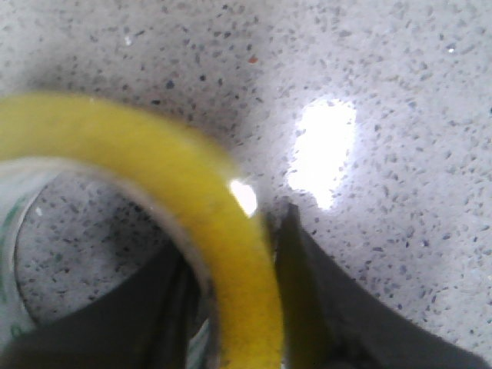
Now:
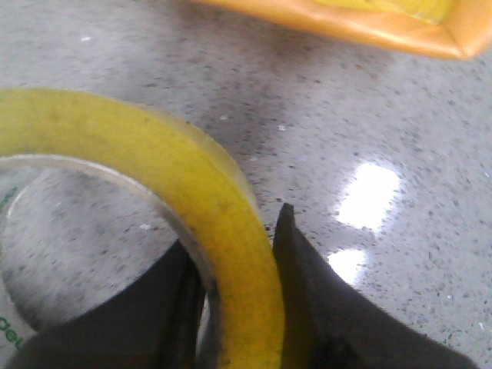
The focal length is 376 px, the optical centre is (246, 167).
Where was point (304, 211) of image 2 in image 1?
hidden
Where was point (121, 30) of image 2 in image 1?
out of view
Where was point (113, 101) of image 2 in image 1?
moved
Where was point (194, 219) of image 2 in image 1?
moved
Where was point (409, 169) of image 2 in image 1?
[335, 67]
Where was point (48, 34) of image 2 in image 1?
out of view
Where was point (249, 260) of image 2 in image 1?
moved
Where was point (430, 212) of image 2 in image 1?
[377, 127]
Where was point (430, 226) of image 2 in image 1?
[381, 147]
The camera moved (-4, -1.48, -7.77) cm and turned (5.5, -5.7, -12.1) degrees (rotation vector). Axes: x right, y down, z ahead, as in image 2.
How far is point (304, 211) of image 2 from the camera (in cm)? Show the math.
Match in image 1: hidden, so can't triangulate
Depth: about 21.4 cm
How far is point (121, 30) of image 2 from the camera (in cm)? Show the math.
Match in image 1: out of view, so can't triangulate
Depth: about 22.7 cm
